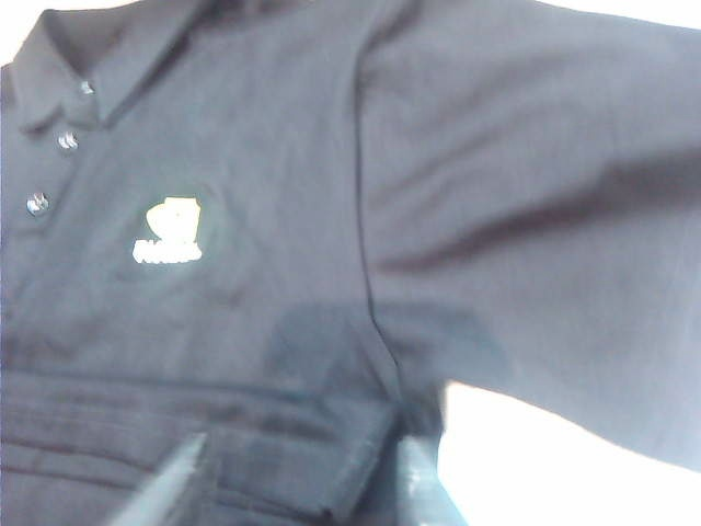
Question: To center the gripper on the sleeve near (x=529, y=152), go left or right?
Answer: right

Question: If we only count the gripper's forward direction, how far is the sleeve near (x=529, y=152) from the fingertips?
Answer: 5 inches

